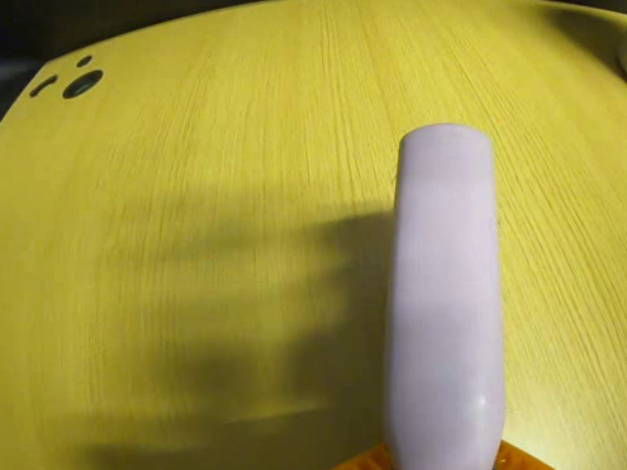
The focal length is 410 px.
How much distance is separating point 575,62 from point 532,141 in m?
0.18

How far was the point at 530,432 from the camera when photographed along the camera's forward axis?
168 mm

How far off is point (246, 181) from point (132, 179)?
97 mm

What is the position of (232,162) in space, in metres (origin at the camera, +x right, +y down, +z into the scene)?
(-0.060, -0.058, 0.285)

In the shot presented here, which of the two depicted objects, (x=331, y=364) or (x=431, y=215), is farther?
(x=331, y=364)

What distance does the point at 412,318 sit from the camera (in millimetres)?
112

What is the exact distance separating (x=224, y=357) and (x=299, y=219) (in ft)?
0.34

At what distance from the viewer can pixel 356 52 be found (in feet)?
1.15

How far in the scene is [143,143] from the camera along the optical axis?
307mm

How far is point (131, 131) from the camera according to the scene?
0.32 m

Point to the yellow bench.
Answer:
(160, 238)

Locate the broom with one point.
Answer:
[445, 302]

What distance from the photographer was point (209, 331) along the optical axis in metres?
0.22

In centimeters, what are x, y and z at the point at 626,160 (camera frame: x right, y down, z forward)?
(25.8, -8.0, 26.3)

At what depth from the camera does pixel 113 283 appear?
0.25 meters

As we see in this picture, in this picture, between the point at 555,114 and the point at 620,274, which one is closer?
the point at 620,274

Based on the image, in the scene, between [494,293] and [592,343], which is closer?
[494,293]

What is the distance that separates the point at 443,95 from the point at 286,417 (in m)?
0.30

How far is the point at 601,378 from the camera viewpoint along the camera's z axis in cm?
17.7
